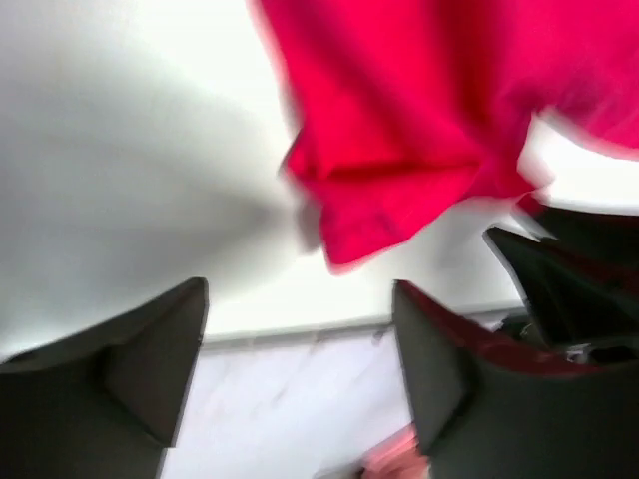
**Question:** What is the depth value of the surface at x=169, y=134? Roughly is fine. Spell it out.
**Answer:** one hundred thirty-eight millimetres

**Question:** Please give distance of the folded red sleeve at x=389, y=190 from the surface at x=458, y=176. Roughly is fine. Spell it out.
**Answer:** forty-four millimetres

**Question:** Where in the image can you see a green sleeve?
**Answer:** not in frame

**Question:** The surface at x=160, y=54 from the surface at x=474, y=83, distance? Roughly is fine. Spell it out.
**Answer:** one hundred thirty-eight millimetres

